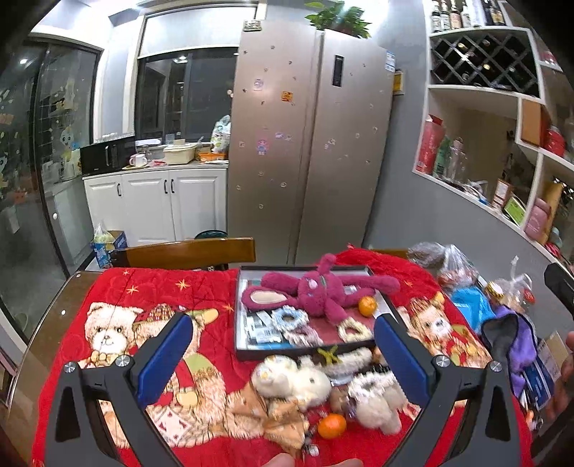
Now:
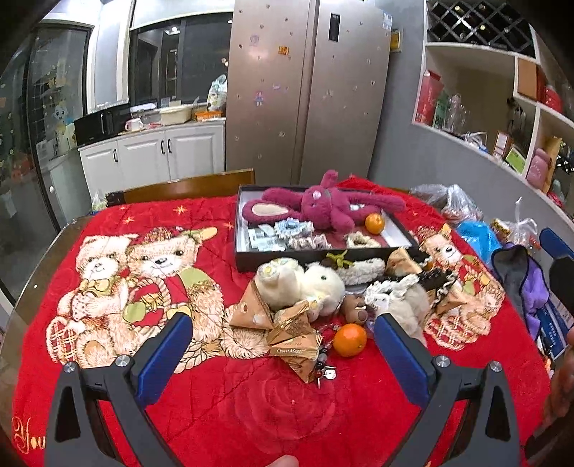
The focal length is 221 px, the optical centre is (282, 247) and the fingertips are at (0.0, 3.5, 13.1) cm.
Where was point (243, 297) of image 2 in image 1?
[243, 391]
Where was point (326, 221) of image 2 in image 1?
[320, 310]
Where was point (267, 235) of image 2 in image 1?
[265, 324]
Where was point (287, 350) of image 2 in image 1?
[278, 436]
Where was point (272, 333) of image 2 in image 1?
[267, 422]
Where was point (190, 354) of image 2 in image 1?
[198, 432]
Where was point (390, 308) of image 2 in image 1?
[369, 404]
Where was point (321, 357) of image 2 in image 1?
[306, 440]
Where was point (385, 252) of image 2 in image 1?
[373, 342]
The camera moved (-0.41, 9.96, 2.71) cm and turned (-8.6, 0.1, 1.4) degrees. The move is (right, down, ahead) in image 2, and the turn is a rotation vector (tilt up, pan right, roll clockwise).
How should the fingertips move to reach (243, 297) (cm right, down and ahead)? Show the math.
Same point in image 1: (243, 391)
Lens distortion: too large to triangulate
Depth ≈ 24.4 cm
Right of the camera = (x − centre x) × depth ÷ focal length = (243 − 282) × 24.4 ÷ 221 = -4.3 cm
Down from the camera = (y − centre y) × depth ÷ focal length = (297 − 247) × 24.4 ÷ 221 = 5.5 cm
Offset = (right, down, depth) − fingertips = (-4.3, 5.5, 24.4) − (0.0, 3.5, 13.1) = (-4.3, 2.0, 11.3) cm
Would the fingertips close on that exact spot? no
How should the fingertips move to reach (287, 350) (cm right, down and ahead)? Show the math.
Same point in image 1: (278, 436)
Lens distortion: too large to triangulate
Depth ≈ 20.4 cm
Right of the camera ≈ 0.5 cm
Down from the camera ≈ 10.3 cm
Offset = (right, down, depth) − fingertips = (0.5, 10.3, 20.4) − (0.0, 3.5, 13.1) = (0.5, 6.8, 7.3) cm
Would the fingertips close on that exact spot? no
